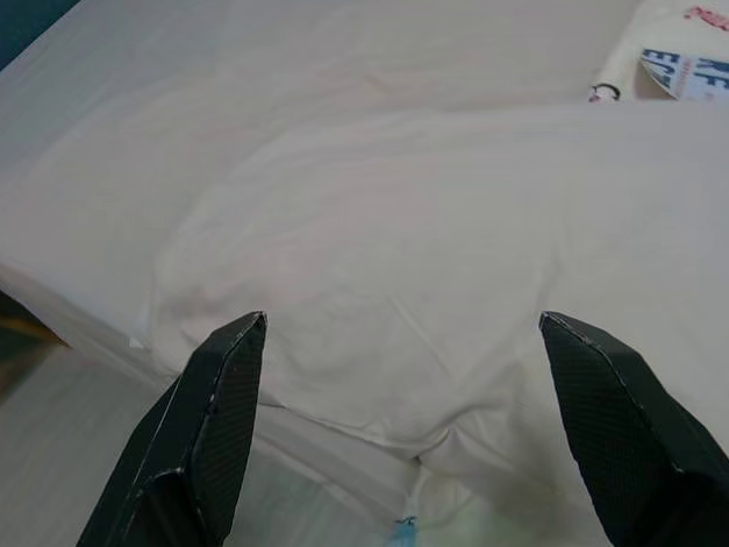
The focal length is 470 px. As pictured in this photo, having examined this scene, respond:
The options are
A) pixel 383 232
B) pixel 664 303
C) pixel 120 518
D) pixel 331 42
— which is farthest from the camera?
pixel 331 42

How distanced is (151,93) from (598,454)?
3.068 feet

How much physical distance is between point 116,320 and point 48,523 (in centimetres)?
56.7

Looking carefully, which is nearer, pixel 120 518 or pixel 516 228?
pixel 120 518

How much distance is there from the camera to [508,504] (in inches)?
11.03

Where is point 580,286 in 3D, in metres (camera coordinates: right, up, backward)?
(0.120, -0.007, -0.261)

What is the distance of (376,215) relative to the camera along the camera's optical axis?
1.154ft

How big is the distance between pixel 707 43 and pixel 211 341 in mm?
682

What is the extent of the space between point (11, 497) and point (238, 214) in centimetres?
87.3

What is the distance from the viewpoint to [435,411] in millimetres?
287

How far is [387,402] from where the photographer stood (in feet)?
1.008

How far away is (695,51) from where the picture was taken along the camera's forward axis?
1.768 feet

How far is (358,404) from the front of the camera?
0.322 metres

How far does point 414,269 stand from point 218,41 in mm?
780

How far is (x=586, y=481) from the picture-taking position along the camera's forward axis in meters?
0.092

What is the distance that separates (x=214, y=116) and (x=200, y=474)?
2.599 feet

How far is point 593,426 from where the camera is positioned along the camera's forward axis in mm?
88

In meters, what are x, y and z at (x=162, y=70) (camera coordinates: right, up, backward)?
(-0.378, 0.379, -0.867)

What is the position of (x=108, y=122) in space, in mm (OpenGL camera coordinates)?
(-454, 267, -826)

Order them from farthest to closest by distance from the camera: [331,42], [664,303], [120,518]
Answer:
1. [331,42]
2. [664,303]
3. [120,518]

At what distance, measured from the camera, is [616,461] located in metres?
0.081

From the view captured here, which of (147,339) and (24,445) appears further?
(24,445)

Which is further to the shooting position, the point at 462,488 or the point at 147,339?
the point at 147,339
